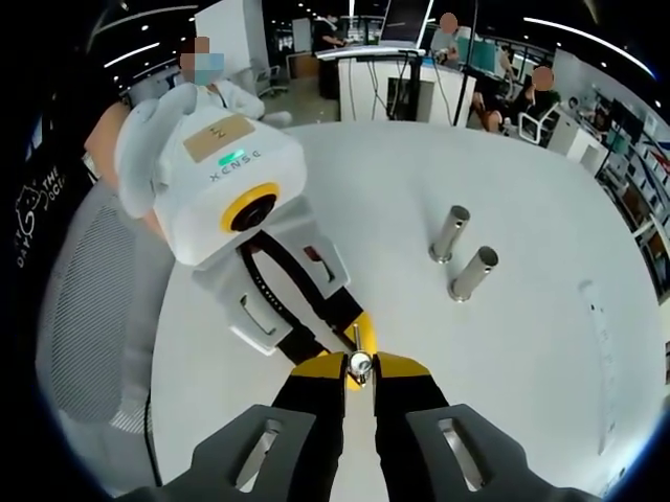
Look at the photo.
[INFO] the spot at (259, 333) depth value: 11 centimetres.
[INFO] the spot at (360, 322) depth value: 14 centimetres.
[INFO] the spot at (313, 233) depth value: 14 centimetres.
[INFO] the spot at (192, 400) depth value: 14 centimetres.
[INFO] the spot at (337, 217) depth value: 26 centimetres.
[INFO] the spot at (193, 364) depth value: 16 centimetres.
